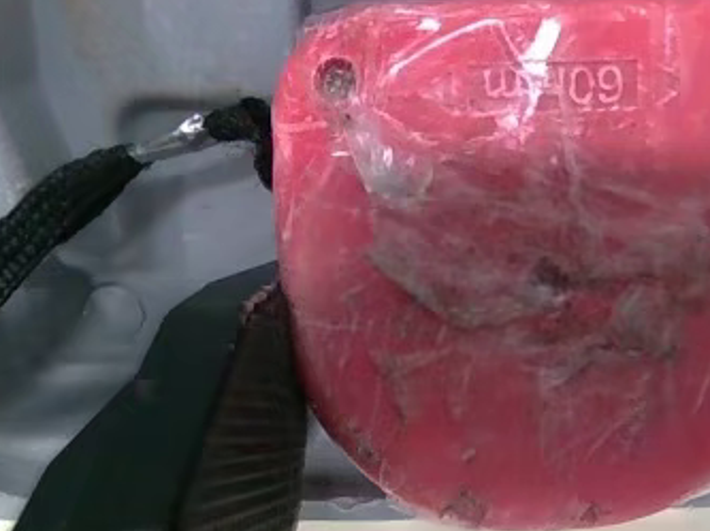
distance from camera to the red tape measure at (538, 276)? 0.08 m
please estimate depth for the point at (429, 493) 0.09 m
If I'm looking through this camera, how far away is the point at (610, 188)? 0.08 m
Could you estimate how far the point at (482, 15) is from the camera? 0.08 m
From this vantage point, how far off is the point at (355, 374)? 0.09 m
How far away from the viewer does the point at (644, 361) sit? 0.08 m
For the log: distance between the point at (355, 374) and the point at (674, 218)? 0.04 m
